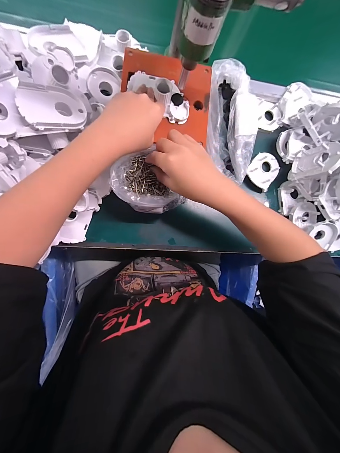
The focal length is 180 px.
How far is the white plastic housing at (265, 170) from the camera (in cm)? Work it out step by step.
Edges: (273, 155), (253, 184)
Actual size ≈ 7.7 cm
Size in pixels = √((273 − 253)² + (184 − 155)²) = 35 px
Depth = focal length × actual size / size in pixels = 180 × 7.7 / 35 = 39.6 cm
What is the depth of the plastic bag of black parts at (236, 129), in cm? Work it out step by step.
Edges: (237, 60), (229, 177)
Actual size ≈ 23.6 cm
Size in pixels = √((237 − 229)² + (177 − 60)²) = 117 px
Depth = focal length × actual size / size in pixels = 180 × 23.6 / 117 = 36.3 cm
